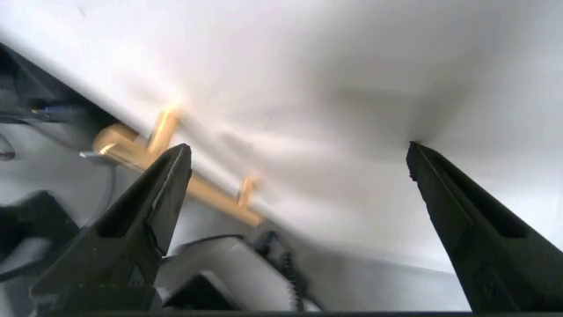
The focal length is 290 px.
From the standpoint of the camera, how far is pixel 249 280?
553 mm
